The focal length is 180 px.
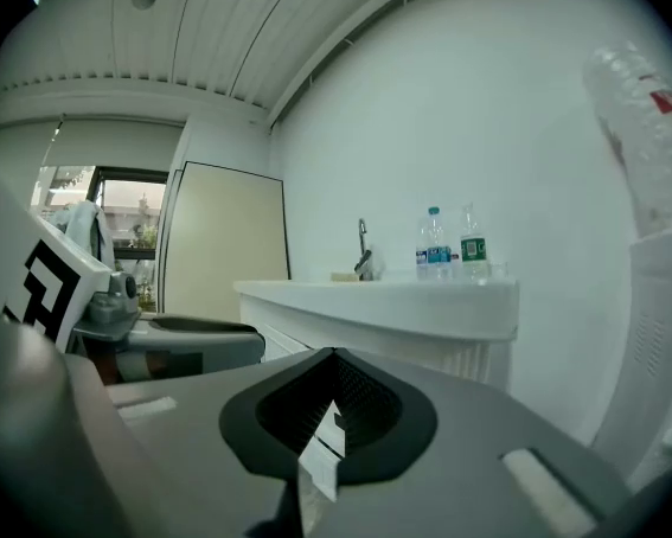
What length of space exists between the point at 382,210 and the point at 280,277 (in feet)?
3.177

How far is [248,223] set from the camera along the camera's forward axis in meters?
1.338

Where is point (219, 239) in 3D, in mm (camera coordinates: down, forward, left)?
(-210, 1182, 855)

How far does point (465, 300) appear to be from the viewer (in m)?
0.115

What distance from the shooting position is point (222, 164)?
1.516m

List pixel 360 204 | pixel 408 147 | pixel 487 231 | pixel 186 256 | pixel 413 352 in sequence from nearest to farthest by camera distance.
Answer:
1. pixel 413 352
2. pixel 487 231
3. pixel 408 147
4. pixel 360 204
5. pixel 186 256

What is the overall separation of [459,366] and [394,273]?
581mm

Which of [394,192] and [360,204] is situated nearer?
[394,192]

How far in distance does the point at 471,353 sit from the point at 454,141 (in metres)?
0.722

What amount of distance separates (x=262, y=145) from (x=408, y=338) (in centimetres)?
243.1

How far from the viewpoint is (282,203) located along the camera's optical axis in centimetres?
156.9

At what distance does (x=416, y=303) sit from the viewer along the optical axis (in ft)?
0.479

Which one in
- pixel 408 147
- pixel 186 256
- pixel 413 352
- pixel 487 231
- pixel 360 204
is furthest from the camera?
pixel 186 256

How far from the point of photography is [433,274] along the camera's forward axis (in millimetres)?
442

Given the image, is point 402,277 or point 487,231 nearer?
point 487,231

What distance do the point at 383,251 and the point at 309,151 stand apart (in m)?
1.069

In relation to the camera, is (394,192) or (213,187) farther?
(213,187)

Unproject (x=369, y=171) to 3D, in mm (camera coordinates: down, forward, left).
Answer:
(-490, 820, -165)

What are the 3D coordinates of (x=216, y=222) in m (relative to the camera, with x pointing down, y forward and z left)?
(-0.348, 1.187, 0.903)

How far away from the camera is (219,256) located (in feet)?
3.804

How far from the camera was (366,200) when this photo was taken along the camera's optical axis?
0.835 metres

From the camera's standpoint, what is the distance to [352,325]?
279 mm

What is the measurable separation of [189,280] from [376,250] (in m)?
1.184
